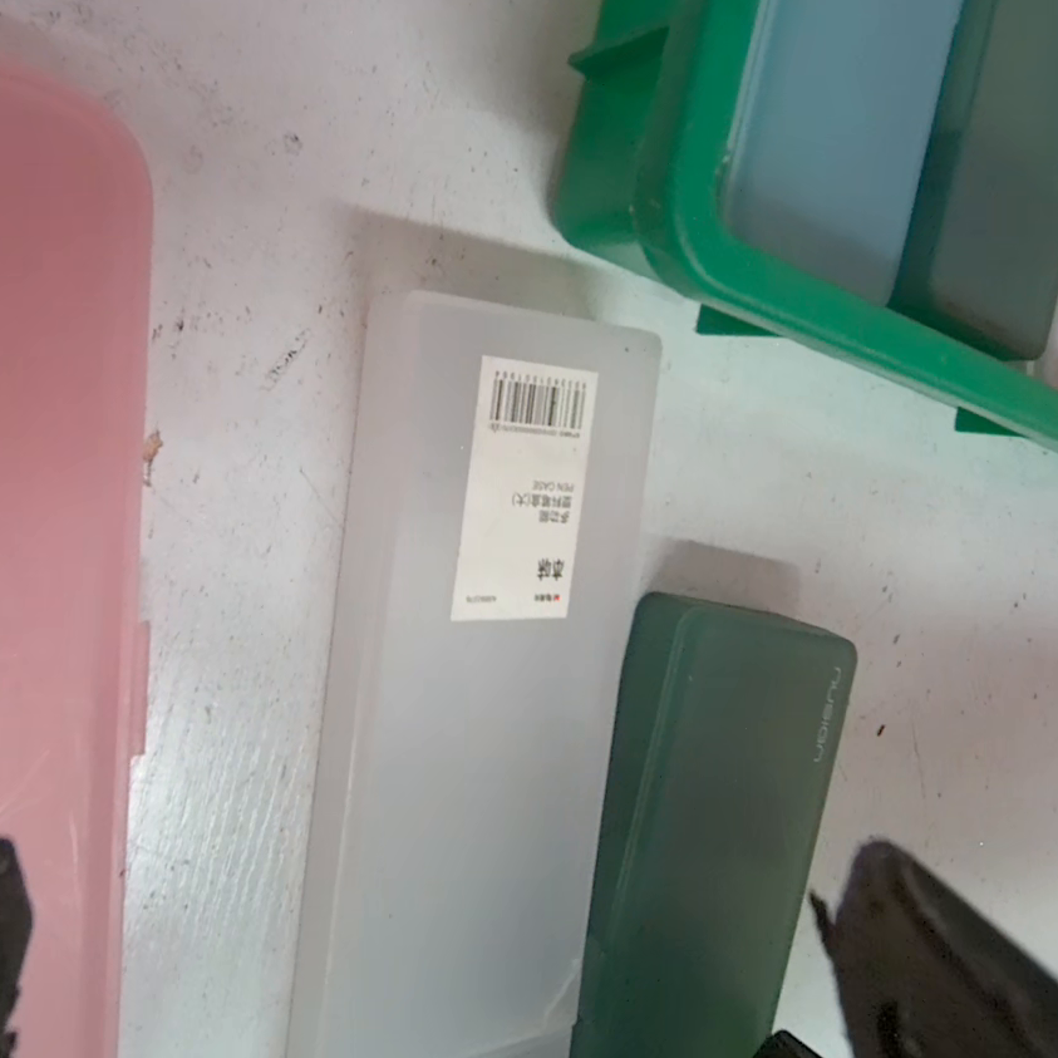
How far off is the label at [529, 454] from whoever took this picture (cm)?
19.0 cm.

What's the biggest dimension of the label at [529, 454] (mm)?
55 mm.

